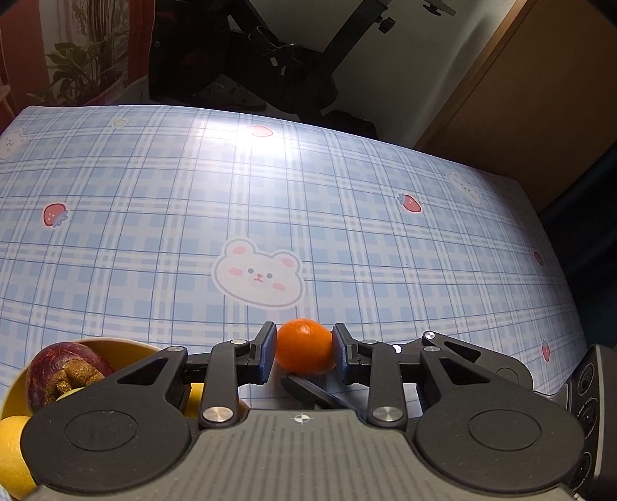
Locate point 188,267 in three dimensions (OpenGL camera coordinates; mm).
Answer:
(-79, -5, -186)

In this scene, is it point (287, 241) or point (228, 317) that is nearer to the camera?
point (228, 317)

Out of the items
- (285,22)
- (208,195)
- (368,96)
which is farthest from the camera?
(368,96)

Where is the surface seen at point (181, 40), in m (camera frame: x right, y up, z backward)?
(-0.395, 0.707, -0.666)

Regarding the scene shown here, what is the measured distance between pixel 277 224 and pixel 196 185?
7.5 cm

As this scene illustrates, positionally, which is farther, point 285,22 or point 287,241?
point 285,22

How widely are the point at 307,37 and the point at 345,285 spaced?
87.5 centimetres

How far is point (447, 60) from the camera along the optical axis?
56.0cm

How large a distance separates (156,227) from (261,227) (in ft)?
0.263

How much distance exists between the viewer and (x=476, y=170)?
0.394m

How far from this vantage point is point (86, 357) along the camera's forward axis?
0.102 meters

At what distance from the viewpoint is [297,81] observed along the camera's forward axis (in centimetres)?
73.4

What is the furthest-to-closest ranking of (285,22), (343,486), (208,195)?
1. (285,22)
2. (208,195)
3. (343,486)

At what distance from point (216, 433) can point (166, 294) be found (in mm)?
140

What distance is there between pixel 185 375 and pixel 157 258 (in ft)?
0.404

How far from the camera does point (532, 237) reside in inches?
14.01

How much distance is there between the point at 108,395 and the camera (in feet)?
0.188

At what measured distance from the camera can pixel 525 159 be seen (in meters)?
0.407

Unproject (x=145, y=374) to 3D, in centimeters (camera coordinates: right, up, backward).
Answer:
(-4.8, -3.5, -7.4)

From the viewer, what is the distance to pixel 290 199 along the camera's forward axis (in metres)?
0.241

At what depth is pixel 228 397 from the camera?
0.066 metres

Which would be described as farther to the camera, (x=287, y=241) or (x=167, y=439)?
(x=287, y=241)

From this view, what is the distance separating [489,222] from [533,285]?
0.109 m
